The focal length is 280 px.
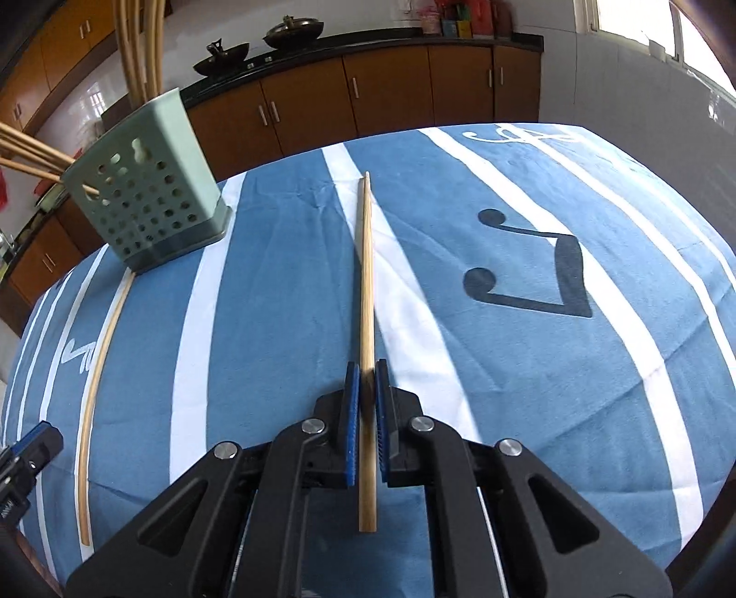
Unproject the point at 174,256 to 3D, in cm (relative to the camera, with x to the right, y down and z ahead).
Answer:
(-18.1, -3.9, 22.0)

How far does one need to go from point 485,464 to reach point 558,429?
2.43 inches

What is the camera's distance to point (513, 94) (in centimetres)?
110.5

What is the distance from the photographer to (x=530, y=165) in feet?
0.781

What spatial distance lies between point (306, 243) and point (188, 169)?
117 mm

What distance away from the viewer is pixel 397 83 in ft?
3.376

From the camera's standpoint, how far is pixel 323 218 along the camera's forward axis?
0.214 meters

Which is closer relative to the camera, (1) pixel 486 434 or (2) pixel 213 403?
(1) pixel 486 434

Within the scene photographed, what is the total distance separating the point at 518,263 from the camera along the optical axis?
15.6 centimetres

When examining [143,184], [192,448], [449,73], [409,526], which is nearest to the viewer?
[409,526]

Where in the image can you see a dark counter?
[368, 41]

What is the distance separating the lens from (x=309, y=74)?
917 mm

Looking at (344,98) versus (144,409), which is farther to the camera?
(344,98)

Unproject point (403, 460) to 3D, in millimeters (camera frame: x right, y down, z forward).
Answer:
(9, 42, 65)

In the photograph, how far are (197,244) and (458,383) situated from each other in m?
0.235

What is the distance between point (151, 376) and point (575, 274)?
282 millimetres

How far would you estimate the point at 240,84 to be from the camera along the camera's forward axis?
86.4 cm

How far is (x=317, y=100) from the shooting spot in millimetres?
1023
